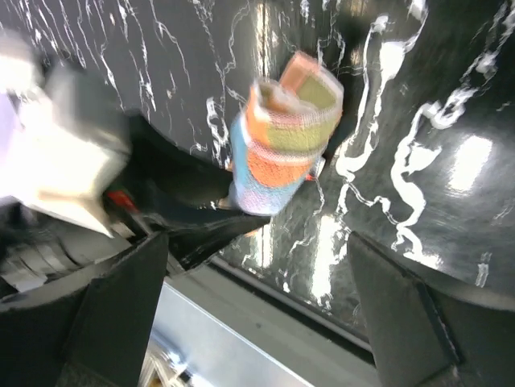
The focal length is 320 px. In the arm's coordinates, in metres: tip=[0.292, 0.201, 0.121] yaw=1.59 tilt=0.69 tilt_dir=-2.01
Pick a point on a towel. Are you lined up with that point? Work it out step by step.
Towel: at (283, 129)
Where the gripper would land if lowered straight down: (349, 154)
Offset right in the image ≈ -0.018 m
Offset up in the image ≈ 0.033 m
Image right, in the arm's axes = (cos(yaw), sin(yaw)) = (cos(1.59), sin(1.59)) = (-0.019, 1.000)
Image up, in the arm's axes = (-sin(yaw), cos(yaw)) = (-1.000, -0.019)
Move = offset right * image right + offset up * image up = -0.018 * (-0.019, 1.000) + 0.033 * (-1.000, -0.019) = (-0.033, -0.019) m
Target = tip + move = (0.292, 0.201) + (-0.033, -0.019) = (0.259, 0.182) m
Length of the move = sqrt((-0.033)^2 + (-0.019)^2) = 0.038 m
Lined up (within 0.02 m)? 0.038 >= 0.02, so no
